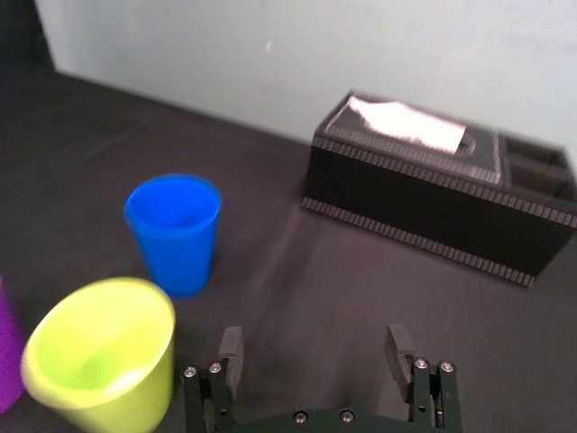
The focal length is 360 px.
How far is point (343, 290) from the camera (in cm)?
31.5
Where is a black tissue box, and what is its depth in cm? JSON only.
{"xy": [489, 205], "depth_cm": 30.5}
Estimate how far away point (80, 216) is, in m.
0.346
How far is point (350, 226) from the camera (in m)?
0.380
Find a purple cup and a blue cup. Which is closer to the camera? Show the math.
Purple cup: at (11, 336), depth ≈ 19.9 cm
Blue cup: at (173, 209), depth ≈ 28.7 cm
Compare the depths: 19.9 < 28.7
Answer: purple cup
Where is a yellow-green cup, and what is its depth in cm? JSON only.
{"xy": [96, 358], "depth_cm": 20.9}
